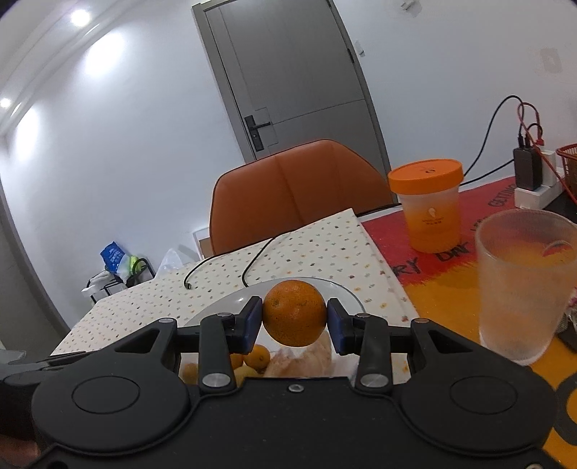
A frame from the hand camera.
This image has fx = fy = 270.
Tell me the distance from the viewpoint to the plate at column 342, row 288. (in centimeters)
25.2 cm
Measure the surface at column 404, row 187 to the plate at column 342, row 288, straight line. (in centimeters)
14.1 cm
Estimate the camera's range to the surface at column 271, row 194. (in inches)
27.1 in
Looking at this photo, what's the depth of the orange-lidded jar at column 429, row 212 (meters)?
0.294 m
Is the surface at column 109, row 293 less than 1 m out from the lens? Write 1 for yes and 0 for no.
0
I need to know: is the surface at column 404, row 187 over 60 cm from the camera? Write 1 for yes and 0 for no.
0
